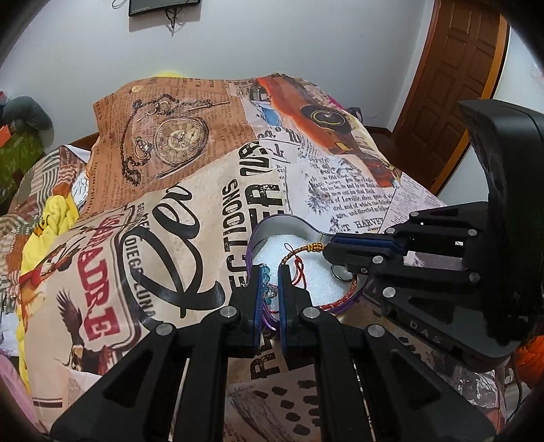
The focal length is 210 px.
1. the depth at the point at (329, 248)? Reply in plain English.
5.9 in from the camera.
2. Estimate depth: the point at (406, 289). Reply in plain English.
About 3.4 in.
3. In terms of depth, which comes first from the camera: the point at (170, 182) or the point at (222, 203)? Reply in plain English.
The point at (222, 203) is nearer the lens.
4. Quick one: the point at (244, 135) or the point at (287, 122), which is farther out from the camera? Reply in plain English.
The point at (287, 122) is the farther one.
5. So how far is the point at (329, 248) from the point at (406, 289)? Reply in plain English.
It's about 2.8 in.
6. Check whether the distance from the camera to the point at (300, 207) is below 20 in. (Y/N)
Y
